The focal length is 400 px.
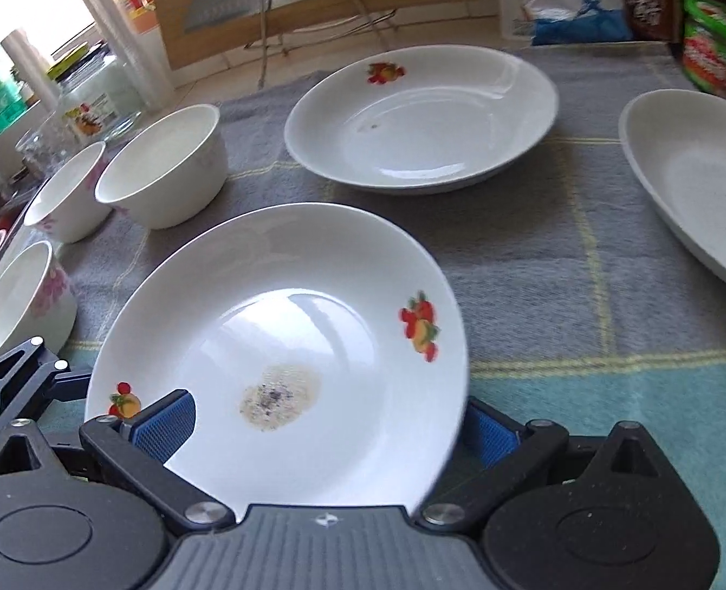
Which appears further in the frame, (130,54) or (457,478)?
(130,54)

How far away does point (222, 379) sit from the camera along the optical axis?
7.11 inches

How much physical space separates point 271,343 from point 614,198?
0.20 meters

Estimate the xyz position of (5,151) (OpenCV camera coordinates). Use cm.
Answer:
(-78.9, -33.2, 59.1)

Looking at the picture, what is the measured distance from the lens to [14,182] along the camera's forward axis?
21.86 inches

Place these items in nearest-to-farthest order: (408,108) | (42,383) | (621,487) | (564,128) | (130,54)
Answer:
(621,487), (42,383), (564,128), (408,108), (130,54)

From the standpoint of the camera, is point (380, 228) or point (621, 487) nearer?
point (621, 487)

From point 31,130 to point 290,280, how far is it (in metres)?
0.51

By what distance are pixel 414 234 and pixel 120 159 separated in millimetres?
249

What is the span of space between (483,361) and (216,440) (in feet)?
0.40

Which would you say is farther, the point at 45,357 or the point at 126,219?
the point at 126,219

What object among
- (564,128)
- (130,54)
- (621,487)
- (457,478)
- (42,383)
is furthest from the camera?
(130,54)

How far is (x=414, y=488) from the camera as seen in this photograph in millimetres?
108

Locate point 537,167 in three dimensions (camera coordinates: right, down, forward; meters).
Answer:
(0.107, -0.077, 0.221)

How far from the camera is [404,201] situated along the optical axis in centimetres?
22.9

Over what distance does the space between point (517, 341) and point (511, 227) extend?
0.07 meters

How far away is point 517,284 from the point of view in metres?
0.18

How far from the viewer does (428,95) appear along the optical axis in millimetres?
285

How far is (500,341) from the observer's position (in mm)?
167

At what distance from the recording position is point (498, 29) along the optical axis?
0.36 metres

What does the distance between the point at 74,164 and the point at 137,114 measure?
0.606 ft

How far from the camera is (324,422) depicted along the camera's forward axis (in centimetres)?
15.8

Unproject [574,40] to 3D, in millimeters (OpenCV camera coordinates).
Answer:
(211, -245, 295)
